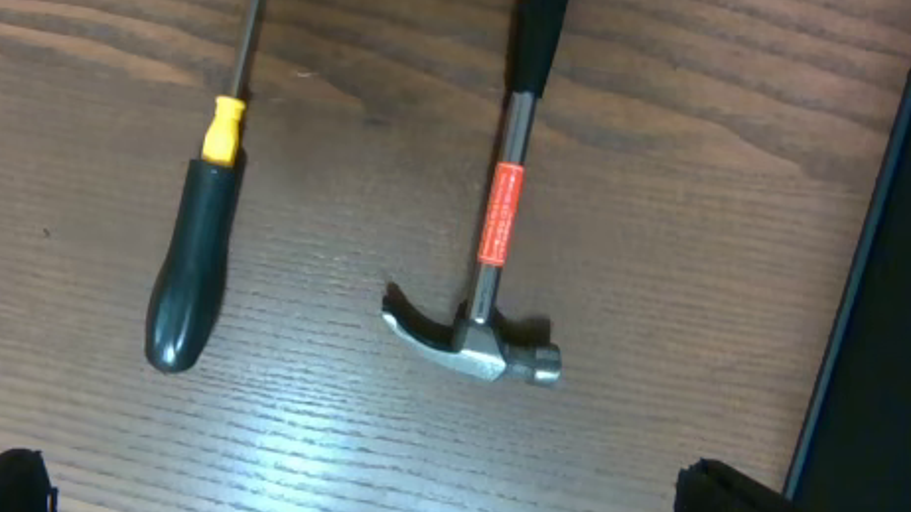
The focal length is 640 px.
The screwdriver @ (188, 292) would fall on which page of a book spread, right or left, if the image is printed as-is?
left
In the camera view, does sliding the hammer @ (468, 349) away from the screwdriver @ (188, 292) mean moving it right or left?
right
